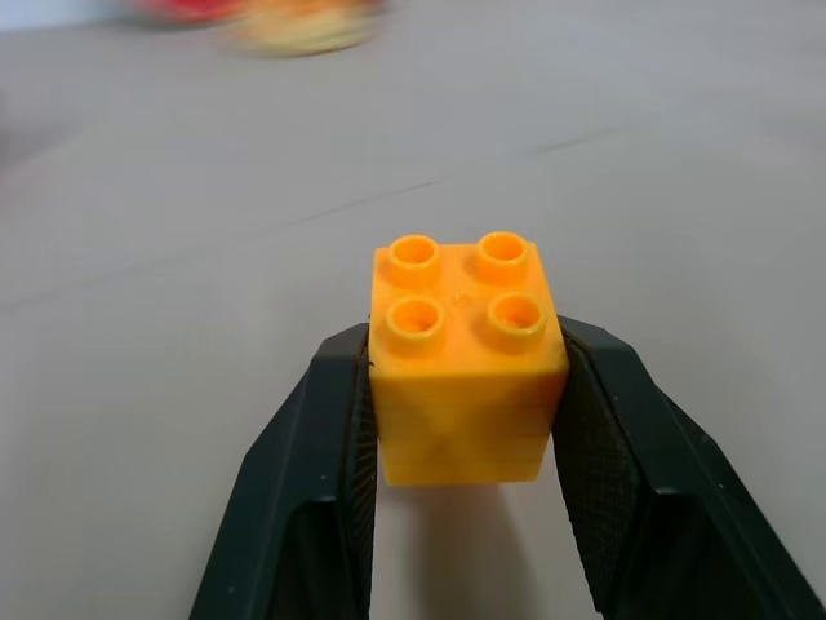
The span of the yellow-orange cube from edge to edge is 3.0 cm.
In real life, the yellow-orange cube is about 4.8 cm long.
